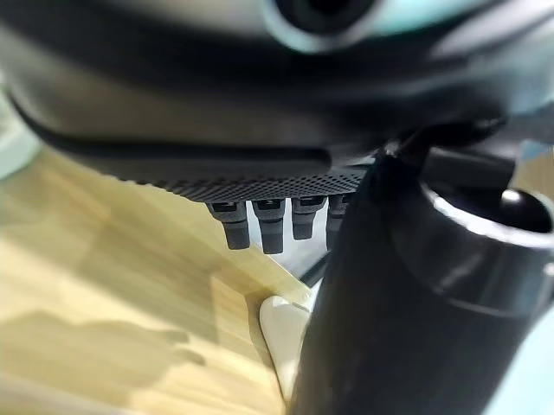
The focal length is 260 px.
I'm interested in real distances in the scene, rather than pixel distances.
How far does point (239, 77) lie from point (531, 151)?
0.064 meters

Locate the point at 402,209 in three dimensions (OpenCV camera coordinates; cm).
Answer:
(2.4, -0.2, 5.7)

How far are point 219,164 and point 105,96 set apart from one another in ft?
0.083

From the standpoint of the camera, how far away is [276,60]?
0.044 meters

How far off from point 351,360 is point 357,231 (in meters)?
0.034

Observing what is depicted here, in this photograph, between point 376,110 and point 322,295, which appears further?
point 322,295

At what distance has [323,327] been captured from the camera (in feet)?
0.250

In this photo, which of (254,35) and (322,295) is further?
(322,295)

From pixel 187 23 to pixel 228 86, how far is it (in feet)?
0.035

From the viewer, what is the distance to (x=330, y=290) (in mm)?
73

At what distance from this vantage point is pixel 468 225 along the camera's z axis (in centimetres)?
5.0

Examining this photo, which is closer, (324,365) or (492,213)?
(492,213)

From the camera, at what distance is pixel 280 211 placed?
141 mm

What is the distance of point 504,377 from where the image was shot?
6.0 centimetres

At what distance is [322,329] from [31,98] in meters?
0.086

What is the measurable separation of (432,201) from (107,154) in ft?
0.235

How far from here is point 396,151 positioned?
6.1cm

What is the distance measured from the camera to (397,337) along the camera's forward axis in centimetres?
6.1

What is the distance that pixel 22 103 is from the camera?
51 millimetres

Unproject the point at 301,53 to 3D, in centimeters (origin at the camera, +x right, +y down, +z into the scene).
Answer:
(0.2, -2.7, 4.4)

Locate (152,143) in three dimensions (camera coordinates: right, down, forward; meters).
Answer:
(-0.031, -0.017, 0.059)
